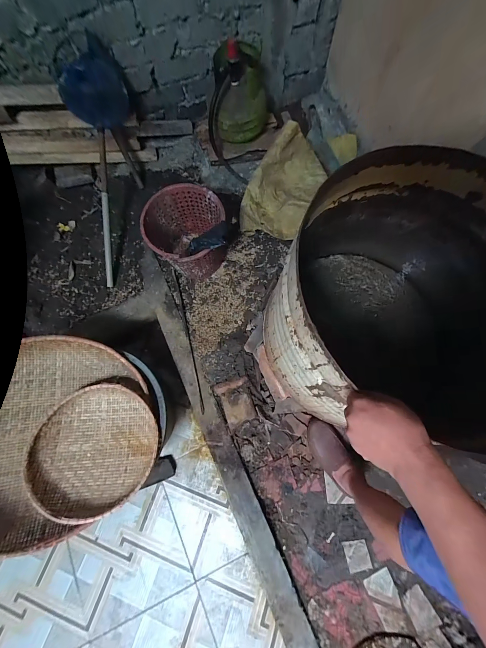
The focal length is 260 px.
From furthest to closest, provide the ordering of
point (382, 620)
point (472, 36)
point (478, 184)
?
point (382, 620)
point (472, 36)
point (478, 184)

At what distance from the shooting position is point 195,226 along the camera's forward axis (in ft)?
3.578

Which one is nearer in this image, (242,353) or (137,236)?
(242,353)

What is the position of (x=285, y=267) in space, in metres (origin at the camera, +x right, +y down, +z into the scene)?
(0.090, -0.119, 0.547)

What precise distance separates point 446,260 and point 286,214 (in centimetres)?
65.6

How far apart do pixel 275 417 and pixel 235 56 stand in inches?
50.91

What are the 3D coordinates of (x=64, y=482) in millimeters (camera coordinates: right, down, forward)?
(-519, 460, 753)

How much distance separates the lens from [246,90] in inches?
38.01

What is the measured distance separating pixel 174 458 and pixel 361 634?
79.7 centimetres

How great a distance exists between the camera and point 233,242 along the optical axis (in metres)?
1.161

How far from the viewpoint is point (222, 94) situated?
96.8 cm

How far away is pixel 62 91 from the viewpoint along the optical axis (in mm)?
875

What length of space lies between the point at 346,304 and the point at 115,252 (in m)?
0.977

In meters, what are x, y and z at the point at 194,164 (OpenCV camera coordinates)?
(-0.239, -0.779, 1.265)

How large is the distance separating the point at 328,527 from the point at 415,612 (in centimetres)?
32.5

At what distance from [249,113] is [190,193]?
0.449 metres

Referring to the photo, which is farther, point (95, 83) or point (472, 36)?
point (95, 83)

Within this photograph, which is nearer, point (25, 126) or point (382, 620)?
point (382, 620)

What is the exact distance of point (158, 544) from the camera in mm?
968

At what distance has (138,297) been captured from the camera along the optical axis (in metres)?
1.080

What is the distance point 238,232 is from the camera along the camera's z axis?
1.187 m

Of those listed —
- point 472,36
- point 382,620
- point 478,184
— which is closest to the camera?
point 478,184

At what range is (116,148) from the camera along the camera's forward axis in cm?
111.8
